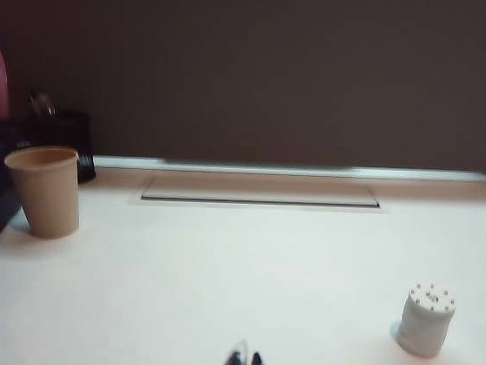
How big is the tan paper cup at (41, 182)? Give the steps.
Physical span ≈ 11.3 cm
Edge pixels: (41, 147), (43, 239)
Apparent span = √((43 − 41)² + (239 − 147)²) = 92 px
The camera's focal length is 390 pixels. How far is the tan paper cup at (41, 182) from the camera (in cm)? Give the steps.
Depth = focal length × physical span / apparent span = 390 × 11.3 / 92 = 47.9 cm
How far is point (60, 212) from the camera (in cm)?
47.2
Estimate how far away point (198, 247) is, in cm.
48.1
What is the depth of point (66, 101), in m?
0.651
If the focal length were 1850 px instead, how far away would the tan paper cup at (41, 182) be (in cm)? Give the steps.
Depth = focal length × physical span / apparent span = 1850 × 11.3 / 92 = 227.2 cm
